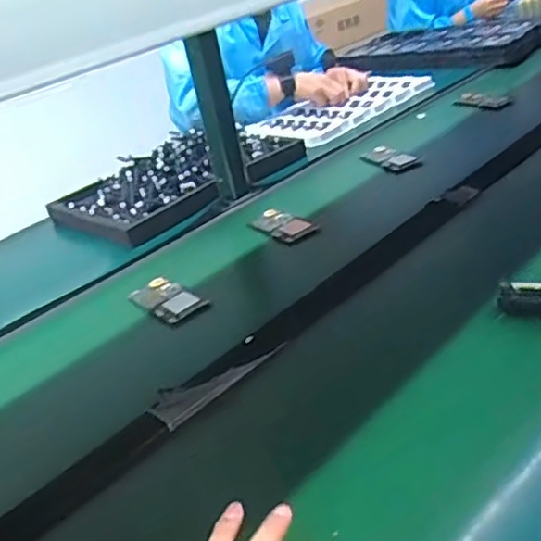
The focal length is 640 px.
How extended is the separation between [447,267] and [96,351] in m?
0.692

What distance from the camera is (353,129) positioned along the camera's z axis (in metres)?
1.325

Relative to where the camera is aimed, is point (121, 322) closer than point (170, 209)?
Yes

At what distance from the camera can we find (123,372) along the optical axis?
2.635 feet

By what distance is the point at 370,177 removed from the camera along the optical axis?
3.766 feet

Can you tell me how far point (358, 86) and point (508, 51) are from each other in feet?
1.233

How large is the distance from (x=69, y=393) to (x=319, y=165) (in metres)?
0.670

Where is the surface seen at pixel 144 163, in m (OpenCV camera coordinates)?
(-0.222, -0.188, 1.131)

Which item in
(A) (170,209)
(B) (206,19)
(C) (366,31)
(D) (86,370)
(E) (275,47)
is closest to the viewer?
(B) (206,19)

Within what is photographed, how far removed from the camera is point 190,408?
2.224 feet

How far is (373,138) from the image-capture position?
1279 mm

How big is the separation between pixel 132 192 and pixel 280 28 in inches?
29.03

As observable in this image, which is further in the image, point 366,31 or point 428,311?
point 366,31

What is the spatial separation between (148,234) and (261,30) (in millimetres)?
765

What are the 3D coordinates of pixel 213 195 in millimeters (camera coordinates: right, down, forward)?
(-99, -129, 1112)

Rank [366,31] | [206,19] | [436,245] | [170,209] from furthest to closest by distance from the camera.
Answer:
[366,31], [436,245], [170,209], [206,19]

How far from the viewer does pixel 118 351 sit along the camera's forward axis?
0.816 meters

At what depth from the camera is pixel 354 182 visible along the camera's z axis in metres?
1.154

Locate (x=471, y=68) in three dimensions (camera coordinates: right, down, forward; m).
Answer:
(0.490, -0.492, 1.545)

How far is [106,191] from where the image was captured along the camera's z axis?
3.691 ft

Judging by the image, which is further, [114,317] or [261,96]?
[261,96]

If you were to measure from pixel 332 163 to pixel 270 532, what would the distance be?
88.7 centimetres

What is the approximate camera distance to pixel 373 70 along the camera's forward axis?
163.6cm
